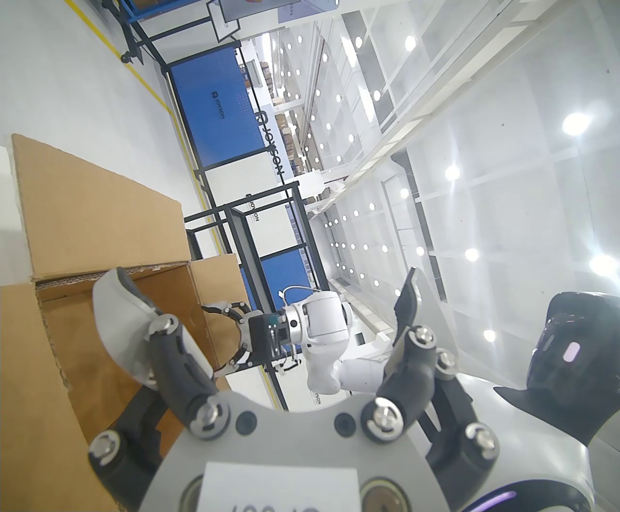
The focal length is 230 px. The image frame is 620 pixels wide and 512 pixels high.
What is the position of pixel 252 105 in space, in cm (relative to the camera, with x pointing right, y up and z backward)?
(-59.1, 206.2, -303.6)

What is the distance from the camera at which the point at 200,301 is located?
1.556ft

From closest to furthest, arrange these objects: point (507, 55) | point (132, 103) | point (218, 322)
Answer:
point (218, 322) → point (132, 103) → point (507, 55)

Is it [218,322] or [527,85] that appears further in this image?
[527,85]

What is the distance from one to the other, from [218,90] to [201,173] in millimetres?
1127

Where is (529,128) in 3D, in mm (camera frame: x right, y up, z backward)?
(3864, 2182, -3509)

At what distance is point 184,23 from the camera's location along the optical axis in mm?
2422

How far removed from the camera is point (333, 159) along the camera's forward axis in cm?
647.8

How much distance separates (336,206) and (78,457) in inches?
281.77

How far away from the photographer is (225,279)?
0.531 meters

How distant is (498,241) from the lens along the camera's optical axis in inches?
165.10

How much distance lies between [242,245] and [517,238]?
5.023m

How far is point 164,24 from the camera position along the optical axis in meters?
2.349

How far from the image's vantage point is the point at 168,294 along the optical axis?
0.464 meters

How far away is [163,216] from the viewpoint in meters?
0.380

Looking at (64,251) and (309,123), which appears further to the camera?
(309,123)

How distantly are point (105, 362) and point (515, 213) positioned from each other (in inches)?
217.80
